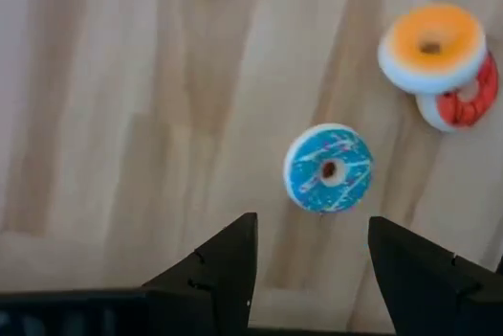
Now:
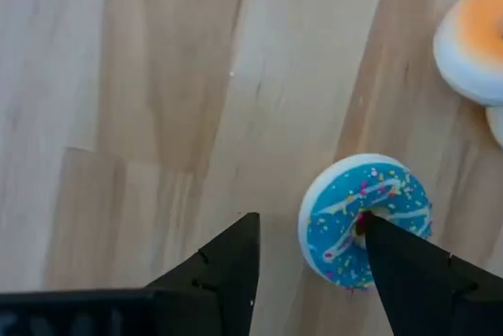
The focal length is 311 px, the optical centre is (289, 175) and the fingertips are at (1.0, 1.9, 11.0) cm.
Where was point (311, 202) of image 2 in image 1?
[292, 154]
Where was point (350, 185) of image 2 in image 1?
[318, 143]
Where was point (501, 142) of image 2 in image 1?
[425, 118]
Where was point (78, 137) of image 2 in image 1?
[139, 103]
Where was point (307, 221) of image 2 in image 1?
[289, 166]
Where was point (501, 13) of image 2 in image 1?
[420, 33]
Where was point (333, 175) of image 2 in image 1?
[307, 136]
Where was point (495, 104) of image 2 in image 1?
[418, 93]
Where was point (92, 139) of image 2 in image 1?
[148, 105]
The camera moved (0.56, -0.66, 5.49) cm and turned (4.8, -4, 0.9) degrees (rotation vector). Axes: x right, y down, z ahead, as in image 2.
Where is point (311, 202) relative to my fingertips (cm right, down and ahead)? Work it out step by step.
Match in image 1: (292, 154)
Lens distortion: small
Without the rotation = (292, 154) rotated by (-4.8, 4, -0.9) degrees = (314, 180)
Shift in y = 180 − 202 = -22 px
Pixels from centre = 180 − 175 = 5 px
Depth = (focal length × move down − pixels from centre × move ahead) / shift = (311 × (-0.66) − 5 × 5.49) / (-22) = (-205.26 − 27.45) / (-22) = -232.71 / (-22) = 10.6 cm
Right of the camera = (x − centre x) × depth / focal length = (311 − 289) × 10.6 / 311 = 0.7 cm
Down from the camera = (y − centre y) × depth / focal length = (202 − 175) × 10.6 / 311 = 0.9 cm
From the fingertips = (right, down, depth) − fingertips = (0.7, 0.9, 10.6) − (1.0, 1.9, 11.0) = (-0.3, -1.0, -0.4) cm
Between the fingers? maybe
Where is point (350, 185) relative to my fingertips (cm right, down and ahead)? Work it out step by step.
Match in image 1: (318, 143)
Lens distortion: small
Without the rotation = (318, 143) rotated by (-4.8, 4, -0.9) degrees = (340, 168)
Shift in y = 168 − 185 = -17 px
Pixels from centre = 168 − 175 = -7 px
Depth = (focal length × move down − pixels from centre × move ahead) / shift = (311 × (-0.66) − (-7) × 5.49) / (-17) = (-205.26 − (-38.43)) / (-17) = -166.83 / (-17) = 9.8 cm
Right of the camera = (x − centre x) × depth / focal length = (350 − 289) × 9.8 / 311 = 1.9 cm
Down from the camera = (y − centre y) × depth / focal length = (185 − 175) × 9.8 / 311 = 0.3 cm
From the fingertips = (right, down, depth) − fingertips = (1.9, 0.3, 9.8) − (1.0, 1.9, 11.0) = (0.9, -1.6, -1.2) cm
Between the fingers? no
